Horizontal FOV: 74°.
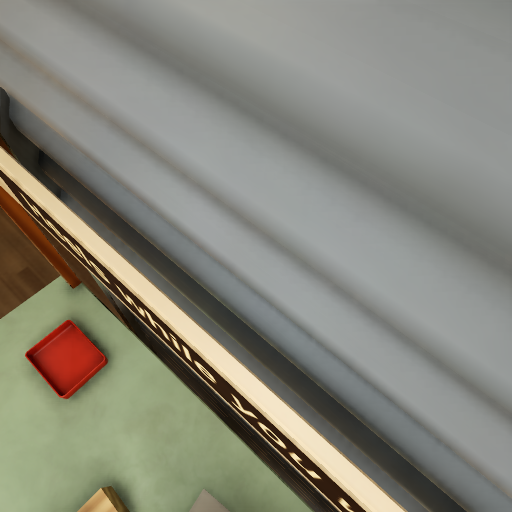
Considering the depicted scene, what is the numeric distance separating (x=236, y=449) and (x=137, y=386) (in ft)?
0.89

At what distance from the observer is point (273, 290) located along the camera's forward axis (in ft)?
0.81

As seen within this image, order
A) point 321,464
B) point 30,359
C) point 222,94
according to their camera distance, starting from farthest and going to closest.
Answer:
point 30,359, point 321,464, point 222,94

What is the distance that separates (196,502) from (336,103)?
81.4cm

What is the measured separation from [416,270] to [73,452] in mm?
841

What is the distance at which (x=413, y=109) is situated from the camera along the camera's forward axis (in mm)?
101

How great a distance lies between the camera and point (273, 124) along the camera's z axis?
0.15 metres

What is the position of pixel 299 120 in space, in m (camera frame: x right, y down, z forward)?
(0.017, -0.052, 0.129)

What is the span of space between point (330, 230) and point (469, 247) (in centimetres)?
6.0

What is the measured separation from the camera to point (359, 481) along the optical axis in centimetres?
20.6

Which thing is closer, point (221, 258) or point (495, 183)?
point (495, 183)

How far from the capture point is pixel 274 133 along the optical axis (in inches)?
6.28

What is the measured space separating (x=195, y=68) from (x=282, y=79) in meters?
0.06

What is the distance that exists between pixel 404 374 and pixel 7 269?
2.17 m

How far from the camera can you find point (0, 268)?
72.08 inches

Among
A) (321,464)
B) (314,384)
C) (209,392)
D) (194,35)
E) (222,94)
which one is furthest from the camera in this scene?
(209,392)

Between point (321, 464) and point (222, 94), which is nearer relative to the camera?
point (222, 94)

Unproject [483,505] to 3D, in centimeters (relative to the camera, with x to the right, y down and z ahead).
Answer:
(16.9, 18.5, 25.0)

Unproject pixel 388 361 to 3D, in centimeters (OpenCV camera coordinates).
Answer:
(8.4, 6.7, 21.4)

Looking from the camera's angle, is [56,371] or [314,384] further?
[56,371]

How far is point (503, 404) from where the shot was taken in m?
0.16

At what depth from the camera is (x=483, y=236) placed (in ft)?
0.37

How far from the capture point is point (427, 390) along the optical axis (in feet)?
0.68
